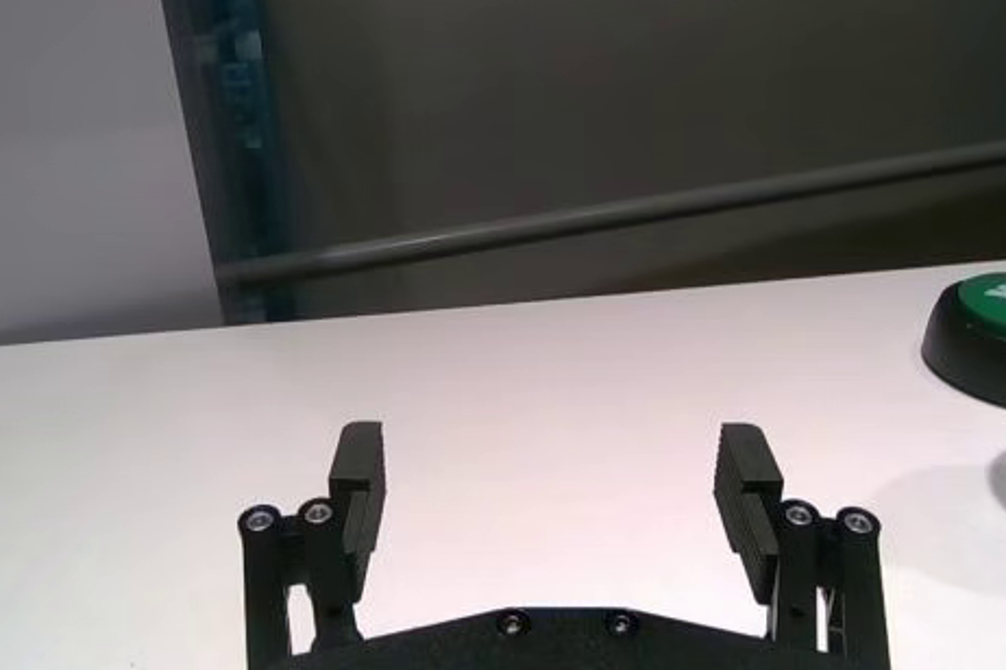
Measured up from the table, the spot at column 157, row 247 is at 4.6 cm.
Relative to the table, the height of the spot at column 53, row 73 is 15.4 cm.
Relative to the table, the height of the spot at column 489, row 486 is 0.0 cm.
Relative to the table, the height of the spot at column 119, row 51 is 16.2 cm.
